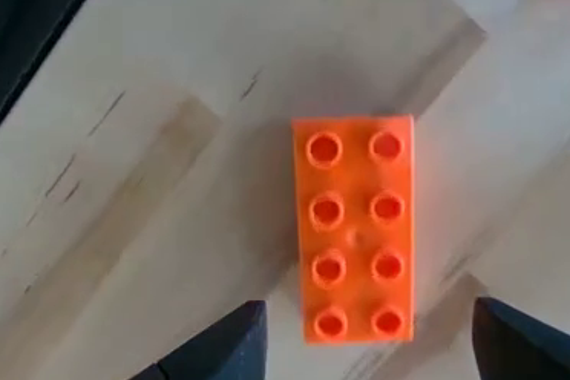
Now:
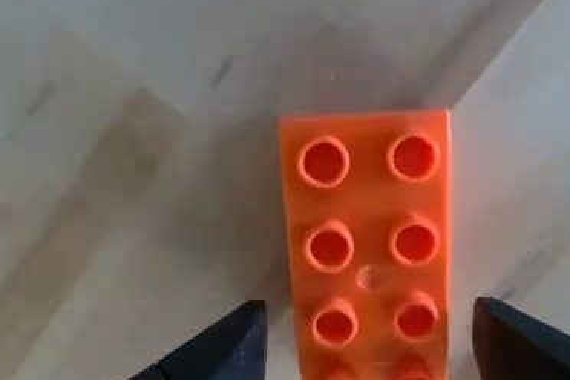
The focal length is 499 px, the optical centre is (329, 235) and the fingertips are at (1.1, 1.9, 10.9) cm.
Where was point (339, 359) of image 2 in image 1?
[331, 296]
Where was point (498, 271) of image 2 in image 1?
[454, 242]
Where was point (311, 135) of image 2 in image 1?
[316, 130]
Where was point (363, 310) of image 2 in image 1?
[349, 259]
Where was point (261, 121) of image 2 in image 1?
[277, 123]
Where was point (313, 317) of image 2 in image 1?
[313, 263]
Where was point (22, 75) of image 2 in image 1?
[103, 85]
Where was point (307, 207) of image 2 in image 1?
[311, 181]
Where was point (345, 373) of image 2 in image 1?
[335, 306]
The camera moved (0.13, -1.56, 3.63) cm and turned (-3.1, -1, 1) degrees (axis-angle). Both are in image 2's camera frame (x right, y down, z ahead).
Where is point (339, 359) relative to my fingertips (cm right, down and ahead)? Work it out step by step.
In image 1: (331, 296)
Lens distortion: small
With the camera's turn undone = (331, 296) rotated by (3.1, 1, -1) degrees = (341, 269)
Parallax in y = 269 - 359 = -90 px
Pixels from centre = 269 - 235 = 34 px
Depth = (focal length * move down - pixels from centre * move ahead) / parallax = (499 * (-1.56) - 34 * 3.63) / (-90) = (-778.44 - 123.42) / (-90) = -901.86 / (-90) = 10.0 cm
Right of the camera = (x - centre x) * depth / focal length = (339 - 329) * 10.0 / 499 = 0.2 cm
Down from the camera = (y - centre y) * depth / focal length = (359 - 235) * 10.0 / 499 = 2.5 cm
From the fingertips = (right, down, depth) - fingertips = (0.2, 2.5, 10.0) - (1.1, 1.9, 10.9) = (-0.9, 0.6, -0.9) cm
If I closed now, would that point be between the fingertips? yes
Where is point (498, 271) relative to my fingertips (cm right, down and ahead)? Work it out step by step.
In image 1: (454, 242)
Lens distortion: small
With the camera's turn undone = (454, 242) rotated by (3.1, 1, -1) degrees = (463, 213)
Parallax in y = 213 - 271 = -58 px
Pixels from centre = 213 - 235 = -22 px
Depth = (focal length * move down - pixels from centre * move ahead) / parallax = (499 * (-1.56) - (-22) * 3.63) / (-58) = (-778.44 - (-79.86)) / (-58) = -698.58 / (-58) = 12.0 cm
Right of the camera = (x - centre x) * depth / focal length = (498 - 329) * 12.0 / 499 = 4.1 cm
Down from the camera = (y - centre y) * depth / focal length = (271 - 235) * 12.0 / 499 = 0.9 cm
From the fingertips = (right, down, depth) - fingertips = (4.1, 0.9, 12.0) - (1.1, 1.9, 10.9) = (3.0, -1.0, 1.1) cm
If I closed now, would that point be between the fingertips? maybe
